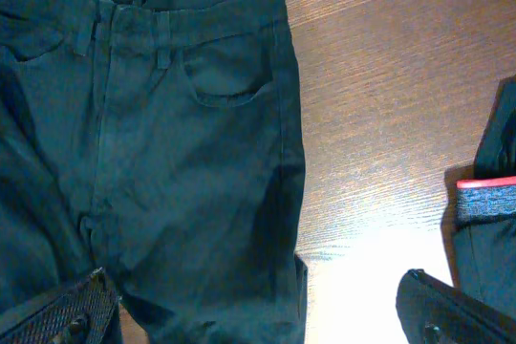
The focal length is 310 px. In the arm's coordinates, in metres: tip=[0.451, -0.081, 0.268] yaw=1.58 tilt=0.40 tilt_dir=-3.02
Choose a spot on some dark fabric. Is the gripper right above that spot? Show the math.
Dark fabric: pixel (126, 101)
Spot straight below the gripper: (265, 196)
Offset right in the picture: about -0.158 m
Offset up in the picture: about 0.103 m
Picture right, in the arm's axes = (cos(yaw), sin(yaw)) = (cos(1.58), sin(1.58)) = (-0.009, 1.000)
Picture up, in the arm's axes = (-sin(yaw), cos(yaw)) = (-1.000, -0.009)
Move = offset right * picture right + offset up * picture up = -0.158 * (-0.009, 1.000) + 0.103 * (-1.000, -0.009) = (-0.102, -0.159) m
Goal = tip + move = (0.451, -0.081) + (-0.102, -0.159) = (0.349, -0.240) m
Distance to move = sqrt((-0.102)^2 + (-0.159)^2) = 0.189 m
Lined up (within 0.02 m)? 0.189 >= 0.02, so no
